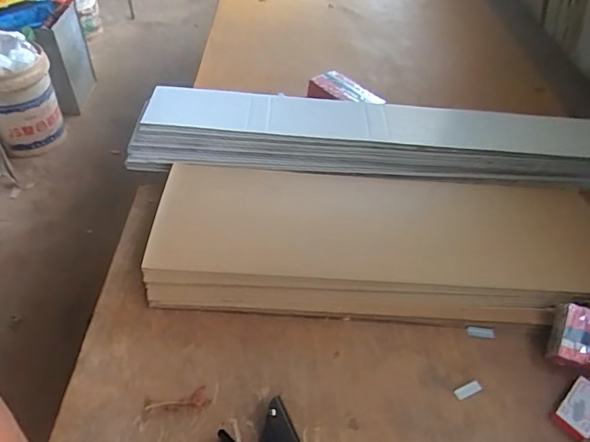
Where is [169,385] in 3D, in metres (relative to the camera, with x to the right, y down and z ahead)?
(-0.139, 0.183, 0.519)

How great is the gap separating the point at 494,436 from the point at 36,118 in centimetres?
173.4

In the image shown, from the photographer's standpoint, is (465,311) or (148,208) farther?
(148,208)

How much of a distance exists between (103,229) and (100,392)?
1.112 m

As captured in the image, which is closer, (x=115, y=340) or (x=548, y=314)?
(x=115, y=340)

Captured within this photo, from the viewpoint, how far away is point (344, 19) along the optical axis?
121.7 centimetres

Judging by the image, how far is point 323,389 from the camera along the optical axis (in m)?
0.536

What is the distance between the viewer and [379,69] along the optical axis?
105.4cm

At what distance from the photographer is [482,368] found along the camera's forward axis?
575 millimetres

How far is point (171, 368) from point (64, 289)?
111.2cm

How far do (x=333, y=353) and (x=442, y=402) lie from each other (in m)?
0.136

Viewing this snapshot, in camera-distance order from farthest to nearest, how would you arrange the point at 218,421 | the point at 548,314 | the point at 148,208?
the point at 148,208 → the point at 548,314 → the point at 218,421

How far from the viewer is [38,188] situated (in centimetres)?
165.9

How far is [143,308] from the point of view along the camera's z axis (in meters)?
0.593

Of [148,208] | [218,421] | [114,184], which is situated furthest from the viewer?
[114,184]

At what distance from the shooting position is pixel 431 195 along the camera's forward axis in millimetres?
700

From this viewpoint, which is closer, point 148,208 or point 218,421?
point 218,421

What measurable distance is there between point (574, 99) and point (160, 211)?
1092mm

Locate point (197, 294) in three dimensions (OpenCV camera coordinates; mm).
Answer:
(-121, 91, 583)

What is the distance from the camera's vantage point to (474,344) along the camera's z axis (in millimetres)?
597

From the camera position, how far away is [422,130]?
2.693 ft

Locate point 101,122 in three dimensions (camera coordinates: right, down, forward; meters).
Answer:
(-0.831, -0.422, 1.998)

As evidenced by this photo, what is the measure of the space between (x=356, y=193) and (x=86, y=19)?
2.019 metres
